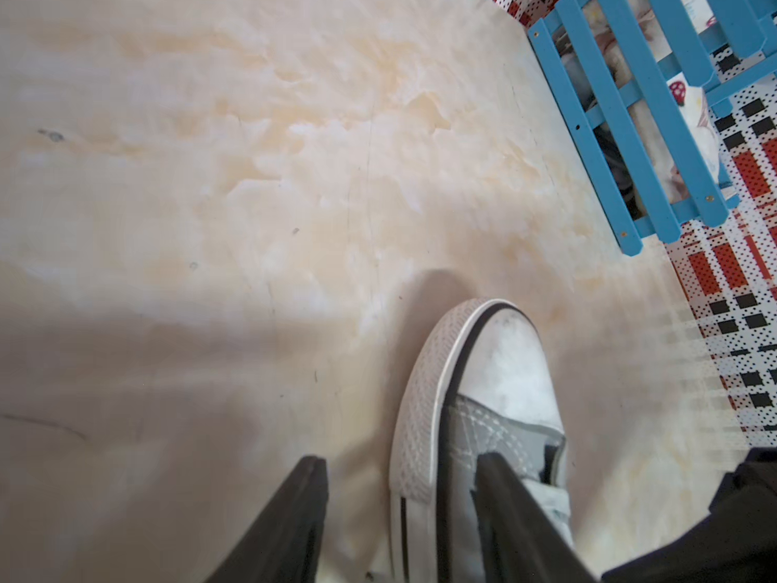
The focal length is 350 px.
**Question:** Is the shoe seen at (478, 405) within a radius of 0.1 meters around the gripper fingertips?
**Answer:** Yes

